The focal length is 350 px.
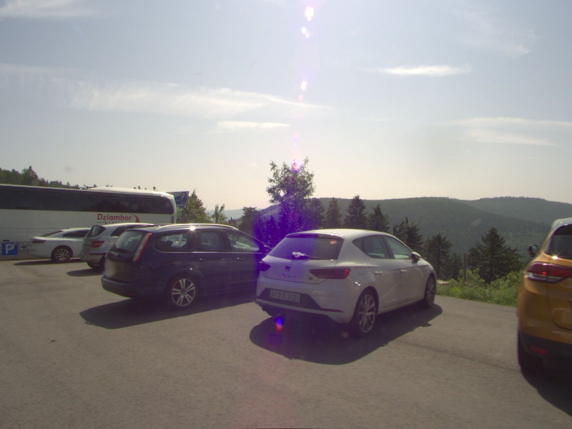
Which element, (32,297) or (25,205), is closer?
(32,297)

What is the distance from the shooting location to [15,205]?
1655cm

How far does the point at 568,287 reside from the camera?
3176 mm

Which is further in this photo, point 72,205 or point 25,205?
point 72,205

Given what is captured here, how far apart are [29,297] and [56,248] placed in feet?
27.8

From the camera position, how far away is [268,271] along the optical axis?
5099mm

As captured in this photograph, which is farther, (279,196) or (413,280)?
(279,196)

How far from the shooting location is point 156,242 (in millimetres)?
6348

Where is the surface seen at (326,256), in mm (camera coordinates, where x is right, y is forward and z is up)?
(544, 4711, -547)

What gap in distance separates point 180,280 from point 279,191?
9.91 metres

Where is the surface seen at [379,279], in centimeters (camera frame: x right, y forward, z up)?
(136, 505, -91)

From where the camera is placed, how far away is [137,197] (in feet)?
67.8

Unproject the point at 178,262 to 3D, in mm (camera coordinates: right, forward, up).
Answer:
(-1924, 6245, -828)

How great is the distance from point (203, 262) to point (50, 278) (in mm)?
6027

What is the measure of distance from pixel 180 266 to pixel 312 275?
2.81m

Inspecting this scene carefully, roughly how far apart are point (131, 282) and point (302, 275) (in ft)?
10.2

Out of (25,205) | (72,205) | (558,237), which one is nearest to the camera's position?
(558,237)

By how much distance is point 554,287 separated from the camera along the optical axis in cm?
325

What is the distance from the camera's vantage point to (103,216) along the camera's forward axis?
1928cm

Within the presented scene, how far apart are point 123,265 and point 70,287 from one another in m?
3.61

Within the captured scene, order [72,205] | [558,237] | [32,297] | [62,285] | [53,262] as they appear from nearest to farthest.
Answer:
[558,237] < [32,297] < [62,285] < [53,262] < [72,205]

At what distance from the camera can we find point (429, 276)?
6.61 meters

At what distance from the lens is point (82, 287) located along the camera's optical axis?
8.44 metres
